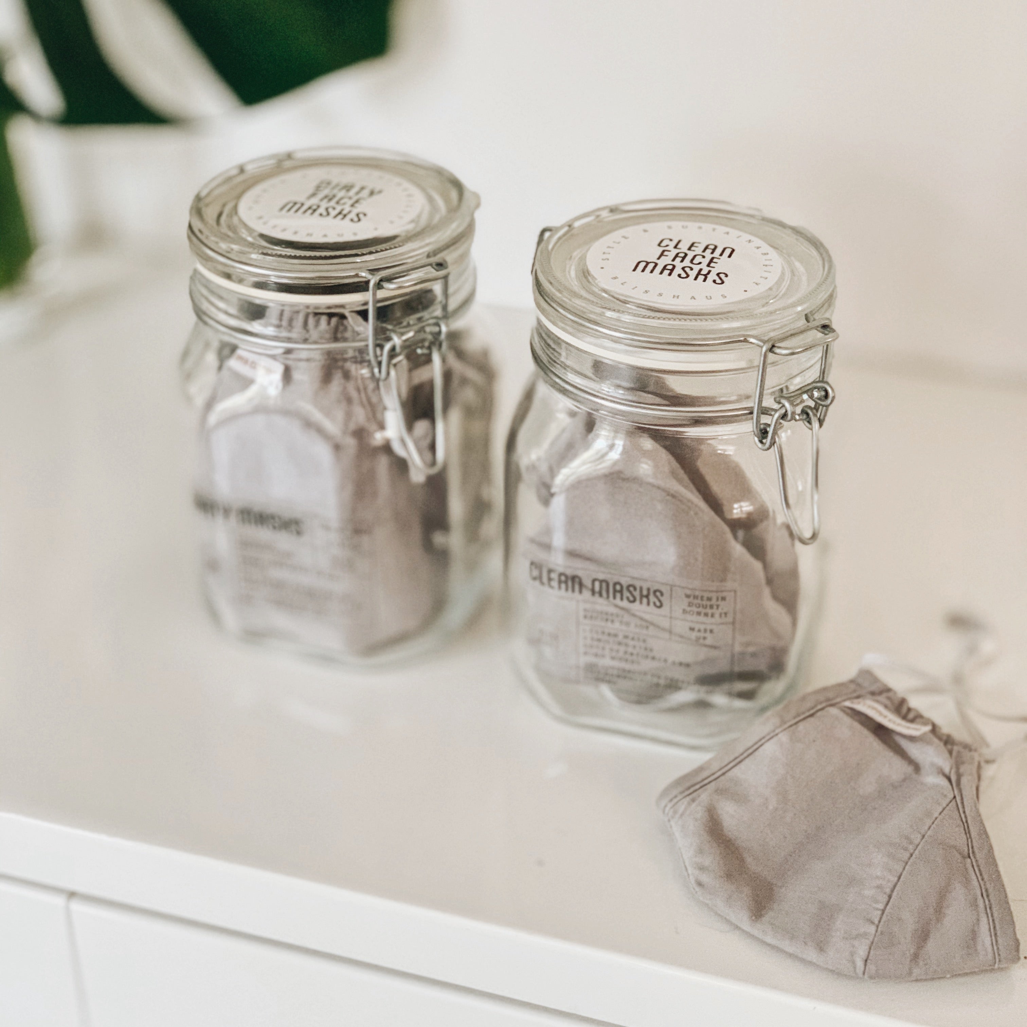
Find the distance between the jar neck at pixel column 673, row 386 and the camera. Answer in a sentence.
The range from the camera to the jar neck at pixel column 673, row 386 is 61.3 centimetres.
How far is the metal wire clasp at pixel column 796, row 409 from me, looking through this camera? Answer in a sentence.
The camera is separated from the metal wire clasp at pixel column 796, row 409 by 62.1 centimetres.
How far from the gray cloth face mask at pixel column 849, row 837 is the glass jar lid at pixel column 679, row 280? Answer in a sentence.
Measured in 3D, the distance from the glass jar lid at pixel column 679, row 280 to the gray cloth face mask at pixel column 849, row 837 is 19.0 centimetres.
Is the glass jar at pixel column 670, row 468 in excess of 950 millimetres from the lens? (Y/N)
N.
